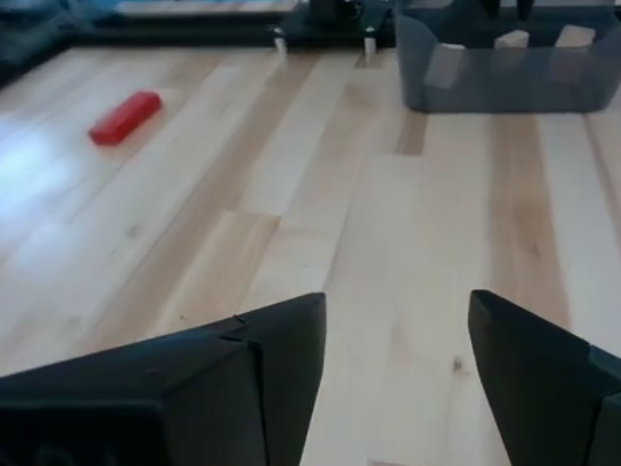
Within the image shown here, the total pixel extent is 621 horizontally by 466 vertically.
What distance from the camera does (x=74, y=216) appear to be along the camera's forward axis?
0.34 m

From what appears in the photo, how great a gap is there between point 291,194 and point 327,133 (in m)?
0.09

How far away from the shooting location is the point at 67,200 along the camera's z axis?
354mm

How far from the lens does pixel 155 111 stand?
0.45 metres

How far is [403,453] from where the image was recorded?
181 millimetres

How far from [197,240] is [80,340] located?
88 millimetres

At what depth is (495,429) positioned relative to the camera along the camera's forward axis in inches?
7.12

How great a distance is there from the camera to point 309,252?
0.902 feet

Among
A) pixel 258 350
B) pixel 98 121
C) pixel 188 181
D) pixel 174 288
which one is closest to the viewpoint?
pixel 258 350

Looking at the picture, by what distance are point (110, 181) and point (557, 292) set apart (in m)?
0.34

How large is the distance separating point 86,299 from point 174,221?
7.5 centimetres

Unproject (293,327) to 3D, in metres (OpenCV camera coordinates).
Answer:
(-0.003, 0.018, 0.084)

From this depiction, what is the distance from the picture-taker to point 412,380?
20.3 cm

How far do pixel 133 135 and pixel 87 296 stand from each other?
0.625ft

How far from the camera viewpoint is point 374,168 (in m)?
0.33

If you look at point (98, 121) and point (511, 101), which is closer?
point (511, 101)

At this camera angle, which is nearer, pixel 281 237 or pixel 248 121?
pixel 281 237

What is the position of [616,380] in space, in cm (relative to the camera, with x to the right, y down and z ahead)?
(4.4, 2.1, 5.7)

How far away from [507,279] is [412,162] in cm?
12.7

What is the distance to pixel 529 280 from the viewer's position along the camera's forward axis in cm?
23.3

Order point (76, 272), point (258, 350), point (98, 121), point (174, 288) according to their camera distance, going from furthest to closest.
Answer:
1. point (98, 121)
2. point (76, 272)
3. point (174, 288)
4. point (258, 350)

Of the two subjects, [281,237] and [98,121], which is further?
[98,121]

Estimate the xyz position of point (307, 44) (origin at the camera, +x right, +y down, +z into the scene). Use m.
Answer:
(-0.003, -0.219, 0.509)
